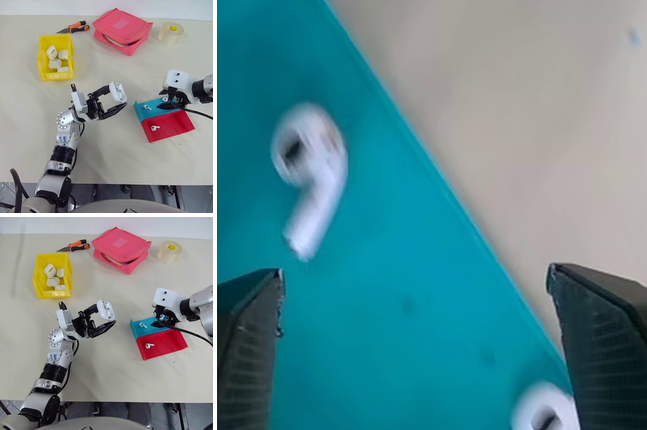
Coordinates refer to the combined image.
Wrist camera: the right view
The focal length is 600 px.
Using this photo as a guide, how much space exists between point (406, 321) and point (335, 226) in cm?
3.4

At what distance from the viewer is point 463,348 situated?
0.566ft

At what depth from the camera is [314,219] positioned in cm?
15.5

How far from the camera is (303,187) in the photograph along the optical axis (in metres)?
0.160

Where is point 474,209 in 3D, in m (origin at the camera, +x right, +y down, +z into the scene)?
(0.012, -0.001, 0.178)

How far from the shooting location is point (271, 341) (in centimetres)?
9.5

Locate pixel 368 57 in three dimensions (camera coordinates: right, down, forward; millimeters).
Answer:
(-18, -44, 170)

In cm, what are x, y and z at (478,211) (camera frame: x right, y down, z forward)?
(1.3, -0.1, 17.8)

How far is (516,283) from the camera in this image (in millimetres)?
180

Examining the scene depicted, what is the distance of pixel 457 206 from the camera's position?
170 millimetres

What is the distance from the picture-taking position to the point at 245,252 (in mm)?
159

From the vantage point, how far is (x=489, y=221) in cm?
17.8

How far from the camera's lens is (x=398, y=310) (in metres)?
0.169
